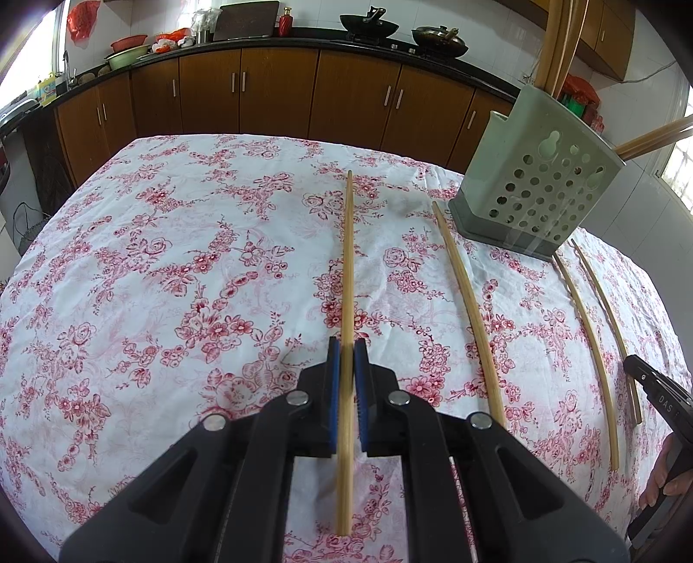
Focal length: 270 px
Operator: How much distance separates the camera from the spot at (255, 362)? Roughly is fine.
Robot: 0.12 m.
Operator: Which would the camera see as farther away: the spot at (367, 190) or the spot at (120, 282)?
Robot: The spot at (367, 190).
Operator: The spot at (461, 408) — depth? Roughly is fine.
Robot: 0.12 m.
Operator: Estimate depth: the spot at (465, 131). Roughly is fine.
Robot: 1.09 m.
